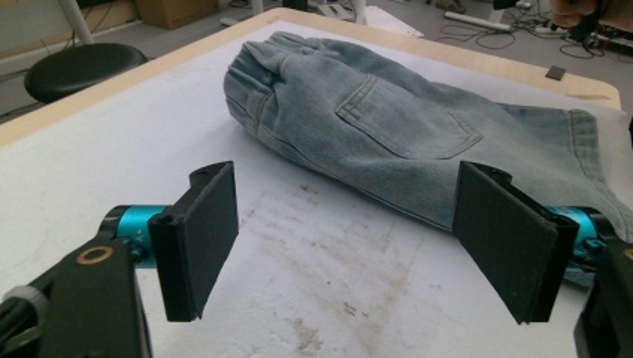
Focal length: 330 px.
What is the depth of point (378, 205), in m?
0.258
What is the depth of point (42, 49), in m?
1.878
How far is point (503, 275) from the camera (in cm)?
8.4
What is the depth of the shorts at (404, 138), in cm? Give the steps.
Real size ≈ 32.2 cm
Edges: (223, 85), (621, 202)
Size in the image = √((621 - 223)² + (202 - 85)²) = 415 px
Distance = focal length · real size / size in the image = 330 · 32.2 / 415 = 25.6 cm
